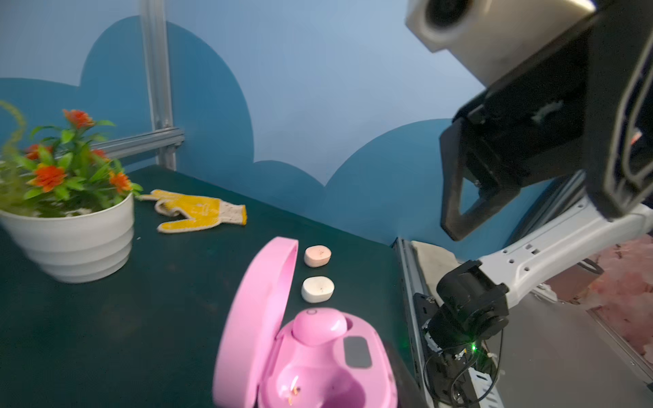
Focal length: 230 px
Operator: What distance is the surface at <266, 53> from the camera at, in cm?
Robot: 52.0
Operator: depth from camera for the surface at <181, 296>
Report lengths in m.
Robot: 0.354
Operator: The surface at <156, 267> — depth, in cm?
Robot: 38.3
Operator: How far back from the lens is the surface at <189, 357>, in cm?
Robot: 29.3
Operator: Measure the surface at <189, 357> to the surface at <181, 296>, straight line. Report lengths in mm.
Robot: 96
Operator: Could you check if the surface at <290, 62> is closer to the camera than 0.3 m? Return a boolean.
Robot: False
